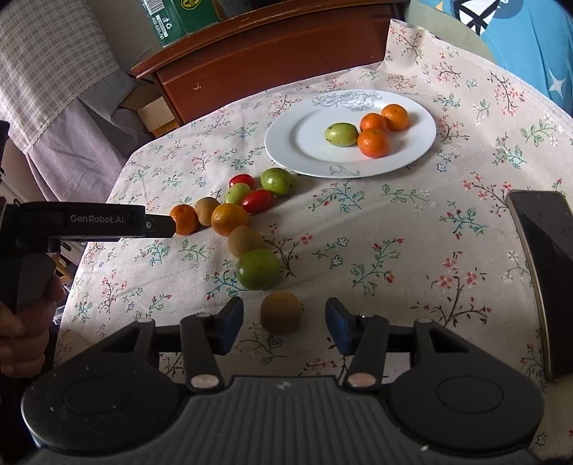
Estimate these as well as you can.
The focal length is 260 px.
Prompt: How far back from the lens is the point at (292, 60) (cm)? Roughly is fine.
Response: ~38cm

Prompt: the depth at the point at (433, 50) (cm)? Roughly is fine.
Response: ~25cm

Prompt: I need to know which of the point at (314, 199) and the point at (102, 153) is farther from the camera.
Response: the point at (102, 153)

Prompt: Which one is less deep in the scene, the point at (287, 121) or the point at (476, 342)?
Response: the point at (476, 342)

Prompt: Give me the direct distance from the point at (476, 342) to the point at (425, 94). I need it in cm. Roughly is fine.
Response: ~34cm

